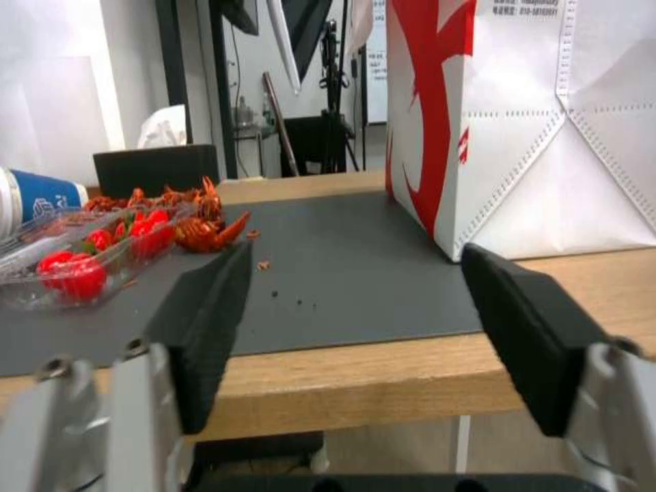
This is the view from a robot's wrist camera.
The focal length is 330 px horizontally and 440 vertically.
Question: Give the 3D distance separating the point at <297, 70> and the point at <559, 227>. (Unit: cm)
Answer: About 117.5 centimetres.

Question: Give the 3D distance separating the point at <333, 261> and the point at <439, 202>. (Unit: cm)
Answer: About 10.9 centimetres.

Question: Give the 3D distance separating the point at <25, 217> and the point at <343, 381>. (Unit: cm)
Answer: About 50.2 centimetres.

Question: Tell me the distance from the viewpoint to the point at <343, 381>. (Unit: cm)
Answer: Roughly 18.1 centimetres from the viewpoint.

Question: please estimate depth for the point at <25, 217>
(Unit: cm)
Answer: Looks like 44.5 centimetres.

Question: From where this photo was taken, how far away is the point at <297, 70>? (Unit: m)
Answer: 1.297 metres.

